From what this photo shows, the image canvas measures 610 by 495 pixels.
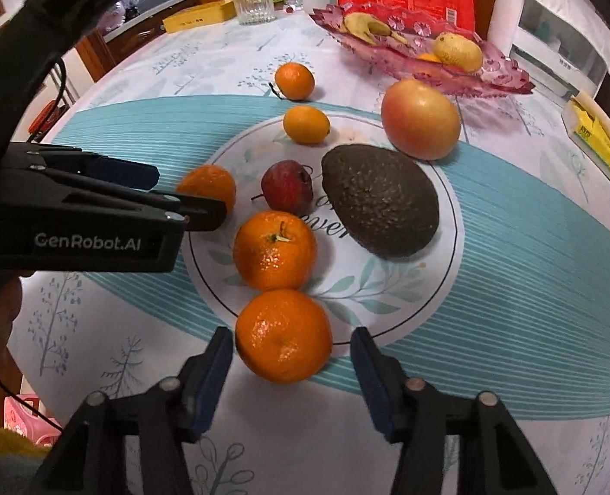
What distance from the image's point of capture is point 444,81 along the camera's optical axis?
0.584 feet

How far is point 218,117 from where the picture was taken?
0.231 metres

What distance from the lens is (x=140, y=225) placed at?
2.77 inches

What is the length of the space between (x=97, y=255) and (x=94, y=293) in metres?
0.139

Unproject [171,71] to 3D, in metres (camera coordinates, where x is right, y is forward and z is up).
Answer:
(-0.202, 0.306, 0.279)

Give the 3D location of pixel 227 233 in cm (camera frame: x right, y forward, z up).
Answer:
(-5.2, 17.1, 0.9)

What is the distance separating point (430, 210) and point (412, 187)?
0.051 ft

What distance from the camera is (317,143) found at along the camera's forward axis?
0.198 m

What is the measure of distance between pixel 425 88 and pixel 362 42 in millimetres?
76

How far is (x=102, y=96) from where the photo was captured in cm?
31.1

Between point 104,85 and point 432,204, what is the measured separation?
0.599m

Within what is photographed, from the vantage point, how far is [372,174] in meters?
0.127

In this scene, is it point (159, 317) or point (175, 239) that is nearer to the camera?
point (175, 239)

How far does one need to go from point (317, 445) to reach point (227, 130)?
25.3cm

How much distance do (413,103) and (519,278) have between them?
0.149 m

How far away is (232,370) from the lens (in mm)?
133

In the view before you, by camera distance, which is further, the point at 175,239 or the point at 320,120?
the point at 320,120

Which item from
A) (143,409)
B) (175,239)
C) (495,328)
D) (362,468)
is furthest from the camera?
(495,328)

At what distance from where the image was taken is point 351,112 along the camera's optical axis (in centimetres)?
22.5

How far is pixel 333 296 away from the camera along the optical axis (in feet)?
0.495

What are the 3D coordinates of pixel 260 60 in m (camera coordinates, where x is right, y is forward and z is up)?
(-0.056, 0.289, 0.254)

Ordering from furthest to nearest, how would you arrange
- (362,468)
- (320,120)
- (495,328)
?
(320,120)
(495,328)
(362,468)

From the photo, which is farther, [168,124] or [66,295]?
[168,124]
